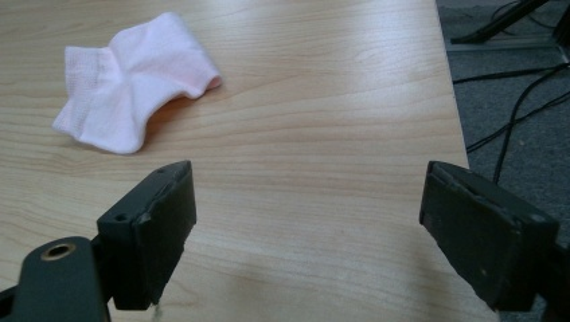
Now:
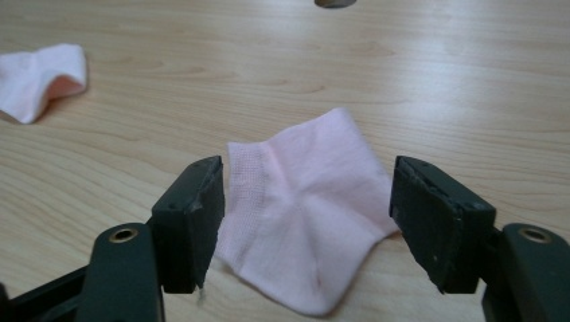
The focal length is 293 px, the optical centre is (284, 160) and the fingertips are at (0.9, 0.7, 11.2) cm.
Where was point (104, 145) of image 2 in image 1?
out of view
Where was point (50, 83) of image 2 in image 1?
out of view
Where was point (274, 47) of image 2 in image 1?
out of view
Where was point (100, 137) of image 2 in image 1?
out of view
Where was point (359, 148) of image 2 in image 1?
[180, 34]
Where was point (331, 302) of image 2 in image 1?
[140, 139]
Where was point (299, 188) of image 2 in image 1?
[126, 69]
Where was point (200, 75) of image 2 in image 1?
[79, 28]
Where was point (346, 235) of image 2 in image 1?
[163, 96]
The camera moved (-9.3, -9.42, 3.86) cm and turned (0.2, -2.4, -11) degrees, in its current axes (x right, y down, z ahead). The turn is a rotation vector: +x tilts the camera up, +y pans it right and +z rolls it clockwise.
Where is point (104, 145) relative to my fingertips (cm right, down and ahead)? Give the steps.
Match in image 1: out of view, so can't triangulate
Depth by eye ≈ 22.4 cm
Right of the camera = (x - centre x) × depth / focal length = (104 - 284) × 22.4 / 293 = -13.8 cm
Down from the camera = (y - centre y) × depth / focal length = (145 - 160) × 22.4 / 293 = -1.1 cm
From the fingertips = (right, down, depth) - fingertips = (-13.8, -1.1, 22.4) - (0.9, 0.7, 11.2) = (-14.7, -1.8, 11.2) cm
Between the fingers? no
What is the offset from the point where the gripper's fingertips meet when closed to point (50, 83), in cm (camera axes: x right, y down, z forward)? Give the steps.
Match in image 1: out of view, so can't triangulate
Depth by eye ≈ 25.3 cm
Right of the camera ≈ -20.4 cm
Down from the camera ≈ -6.7 cm
From the fingertips = (right, down, depth) - fingertips = (-20.4, -6.7, 25.3) - (0.9, 0.7, 11.2) = (-21.3, -7.4, 14.1) cm
Between the fingers? no
